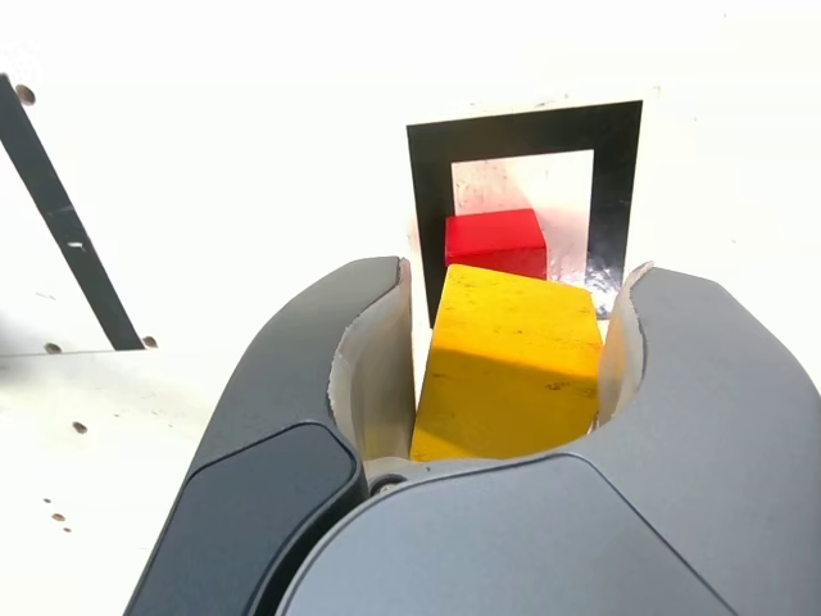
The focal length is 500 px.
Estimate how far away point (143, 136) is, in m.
0.226
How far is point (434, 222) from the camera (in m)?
0.237
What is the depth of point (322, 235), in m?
0.245
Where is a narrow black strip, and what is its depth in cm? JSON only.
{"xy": [27, 144], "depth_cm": 23.2}
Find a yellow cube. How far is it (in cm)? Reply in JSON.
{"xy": [508, 390], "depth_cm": 10.9}
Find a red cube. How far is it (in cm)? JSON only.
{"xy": [497, 240], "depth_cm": 20.5}
